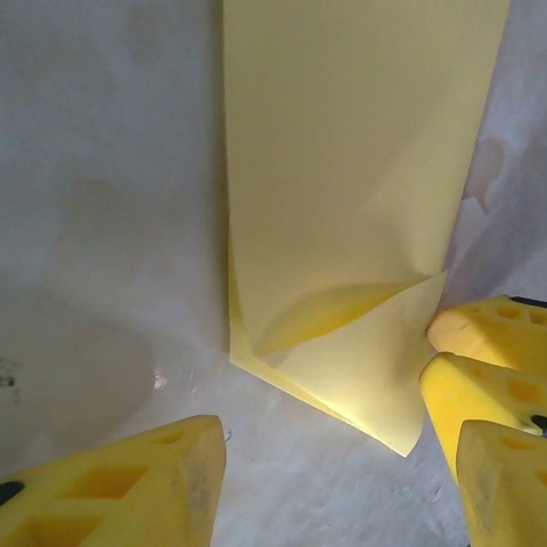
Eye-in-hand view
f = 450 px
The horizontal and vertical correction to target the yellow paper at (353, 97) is three millimetres to the right and sixty-four millimetres up.
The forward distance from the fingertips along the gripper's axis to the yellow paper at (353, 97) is forty-seven millimetres.
